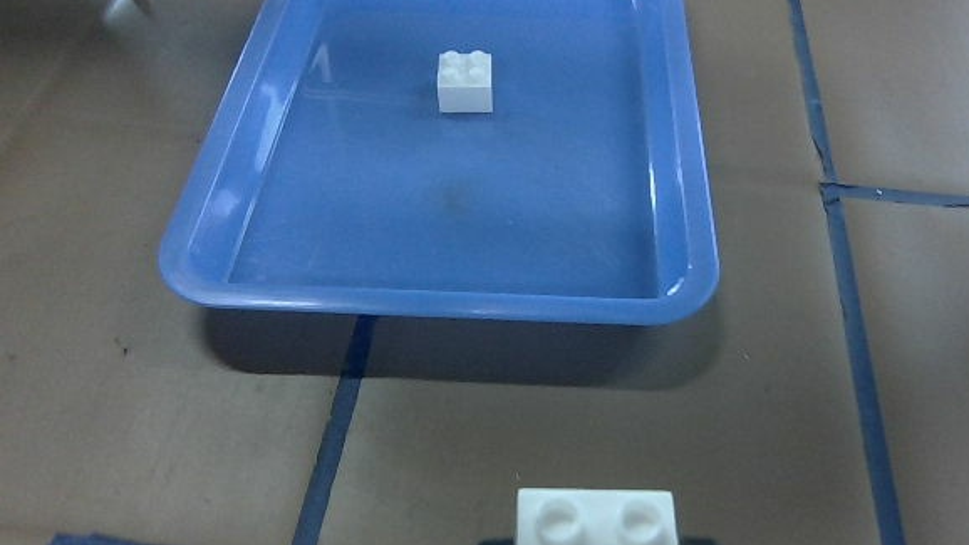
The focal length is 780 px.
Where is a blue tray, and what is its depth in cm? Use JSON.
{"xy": [557, 207], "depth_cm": 43.0}
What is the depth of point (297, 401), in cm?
35.1
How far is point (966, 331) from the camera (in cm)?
38.2
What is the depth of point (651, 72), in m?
0.486
